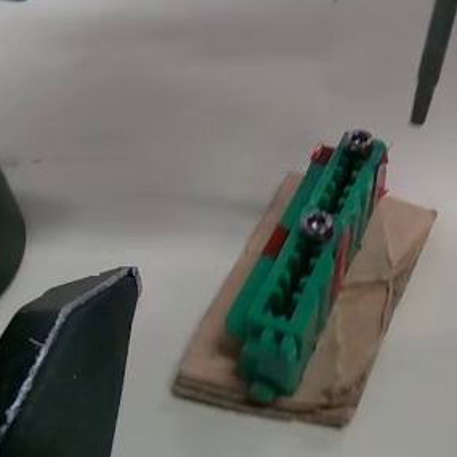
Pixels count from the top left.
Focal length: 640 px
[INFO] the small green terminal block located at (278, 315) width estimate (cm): 1.3
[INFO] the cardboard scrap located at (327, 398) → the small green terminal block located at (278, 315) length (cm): 1.4
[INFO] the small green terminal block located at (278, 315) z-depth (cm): 9.2
